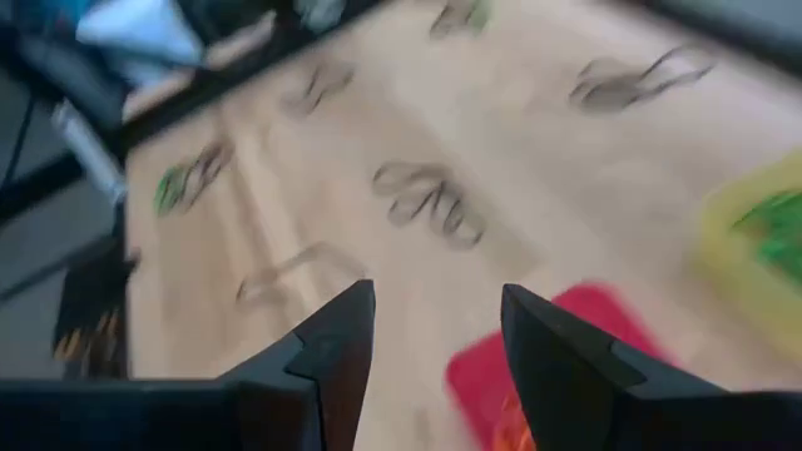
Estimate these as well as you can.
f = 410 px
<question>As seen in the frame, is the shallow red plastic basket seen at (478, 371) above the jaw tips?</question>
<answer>No.</answer>
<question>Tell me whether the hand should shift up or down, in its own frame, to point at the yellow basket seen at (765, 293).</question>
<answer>In gripper coordinates, pointing straight at the yellow basket seen at (765, 293) requires the gripper to move down.</answer>
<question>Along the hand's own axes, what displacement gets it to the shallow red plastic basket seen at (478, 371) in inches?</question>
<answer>The fingertips need to go 1.7 inches to the right, 5.4 inches down and 5.3 inches forward.</answer>
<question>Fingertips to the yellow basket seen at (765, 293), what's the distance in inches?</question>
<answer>Around 12.5 inches, I'd say.</answer>
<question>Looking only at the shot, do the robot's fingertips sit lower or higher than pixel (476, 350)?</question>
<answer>The robot's fingertips are higher in the shot.</answer>
